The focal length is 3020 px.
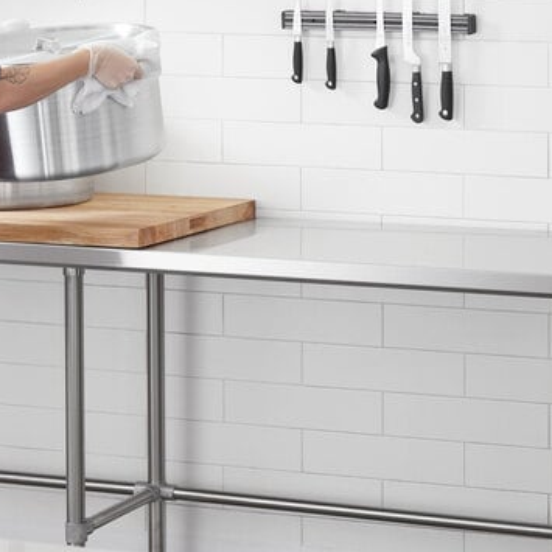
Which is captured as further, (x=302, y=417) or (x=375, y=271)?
(x=302, y=417)

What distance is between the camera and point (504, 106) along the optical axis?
277 inches

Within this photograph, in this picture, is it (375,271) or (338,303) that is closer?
(375,271)

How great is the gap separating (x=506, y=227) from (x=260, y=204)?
0.69 m

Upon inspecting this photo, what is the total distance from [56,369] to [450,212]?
1.26m

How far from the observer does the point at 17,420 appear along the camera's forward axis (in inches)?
314

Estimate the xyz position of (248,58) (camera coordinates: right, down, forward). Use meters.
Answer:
(-0.07, -0.53, 7.39)

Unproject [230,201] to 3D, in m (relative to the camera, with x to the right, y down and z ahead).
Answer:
(-0.11, -0.18, 7.37)

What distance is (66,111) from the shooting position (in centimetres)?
661

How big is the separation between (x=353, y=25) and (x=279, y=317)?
0.79 m

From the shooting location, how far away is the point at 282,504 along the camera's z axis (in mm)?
7349

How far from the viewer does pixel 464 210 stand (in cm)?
716

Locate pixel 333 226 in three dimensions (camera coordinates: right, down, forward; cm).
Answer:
(14, -12, 727)

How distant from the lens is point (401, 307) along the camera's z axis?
24.0 feet

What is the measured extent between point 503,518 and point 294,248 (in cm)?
104

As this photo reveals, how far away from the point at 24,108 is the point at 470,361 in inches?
60.9

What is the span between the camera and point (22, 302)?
789 cm

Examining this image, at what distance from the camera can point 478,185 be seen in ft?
23.4

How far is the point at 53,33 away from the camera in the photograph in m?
7.20

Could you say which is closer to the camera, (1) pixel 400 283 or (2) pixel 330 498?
(1) pixel 400 283

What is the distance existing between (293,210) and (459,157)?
504 mm
